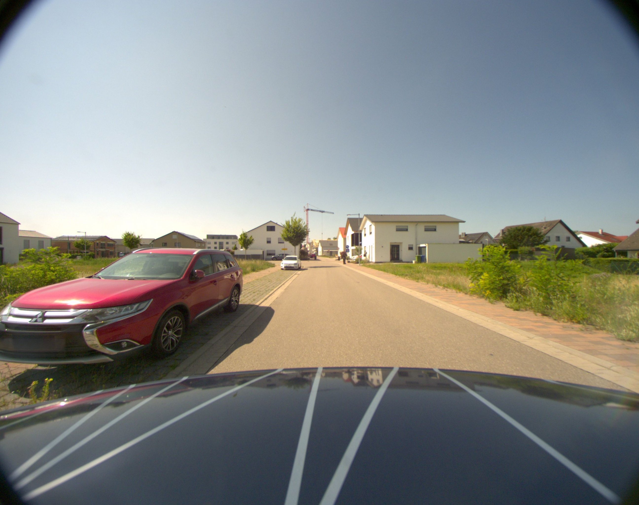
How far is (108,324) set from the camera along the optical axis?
2.66 meters

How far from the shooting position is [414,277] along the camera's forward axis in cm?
1329

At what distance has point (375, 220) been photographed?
30.9m

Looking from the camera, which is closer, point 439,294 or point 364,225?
point 439,294

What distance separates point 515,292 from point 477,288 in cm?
123

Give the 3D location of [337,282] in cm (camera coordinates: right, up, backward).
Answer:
(99, -161, -1299)

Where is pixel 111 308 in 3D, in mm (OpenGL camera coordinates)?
(-2606, -662, -2798)

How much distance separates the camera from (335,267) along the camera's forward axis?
2666cm

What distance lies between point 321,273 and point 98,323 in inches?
669

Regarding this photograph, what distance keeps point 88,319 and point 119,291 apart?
1.06m

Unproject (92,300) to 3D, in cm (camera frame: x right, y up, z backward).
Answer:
(-306, -61, -300)

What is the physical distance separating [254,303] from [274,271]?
13844 millimetres

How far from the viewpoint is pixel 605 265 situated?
26.3m

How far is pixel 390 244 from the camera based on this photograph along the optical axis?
105 ft

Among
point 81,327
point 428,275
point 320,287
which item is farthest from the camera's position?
point 428,275

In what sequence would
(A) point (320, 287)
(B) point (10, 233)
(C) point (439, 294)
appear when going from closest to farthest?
(C) point (439, 294) → (A) point (320, 287) → (B) point (10, 233)

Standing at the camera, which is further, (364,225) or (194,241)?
(194,241)

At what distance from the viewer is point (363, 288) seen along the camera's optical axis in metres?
10.7

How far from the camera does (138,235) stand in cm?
3987

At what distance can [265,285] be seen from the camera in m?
12.3

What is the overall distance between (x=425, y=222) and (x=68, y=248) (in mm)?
99386

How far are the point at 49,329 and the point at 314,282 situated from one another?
11544mm
